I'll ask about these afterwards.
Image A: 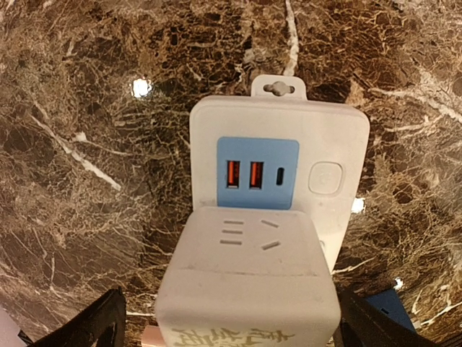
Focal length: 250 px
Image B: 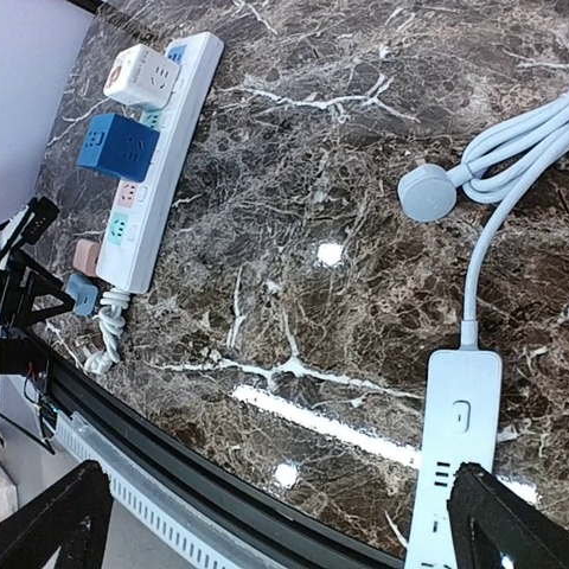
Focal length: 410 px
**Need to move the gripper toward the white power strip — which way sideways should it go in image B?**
left

